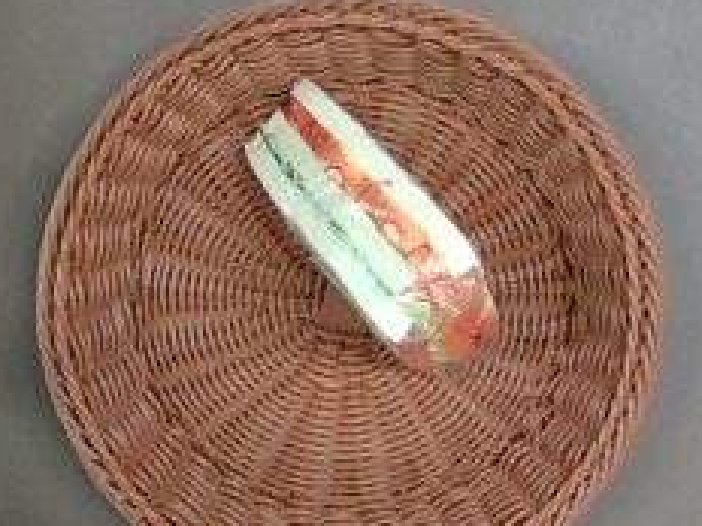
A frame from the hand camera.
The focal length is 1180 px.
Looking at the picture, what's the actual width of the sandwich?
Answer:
2.1 in
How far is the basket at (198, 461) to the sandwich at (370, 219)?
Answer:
6.9 in
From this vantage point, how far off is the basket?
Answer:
23.7 in
